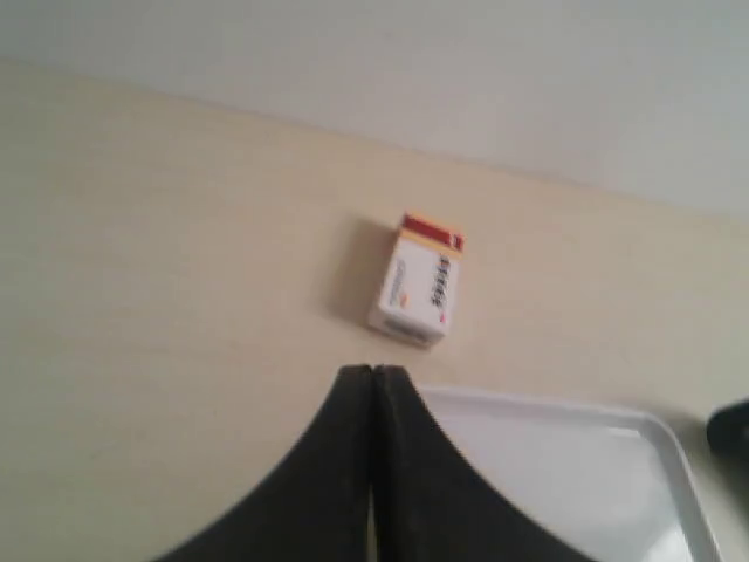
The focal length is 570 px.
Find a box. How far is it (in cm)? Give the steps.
Location: (414, 305)
Edge pixels: (387, 269), (456, 293)
Apparent size = √((456 - 387)² + (293 - 269)²) = 73 px
Physical size ≈ 6.1 cm
Depth = focal length · physical size / apparent size = 570 · 6.1 / 73 = 47.6 cm
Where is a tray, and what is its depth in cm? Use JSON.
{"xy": [602, 474], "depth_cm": 44.3}
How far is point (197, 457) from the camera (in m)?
0.363
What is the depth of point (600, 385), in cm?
50.4
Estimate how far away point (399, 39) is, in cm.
54.1
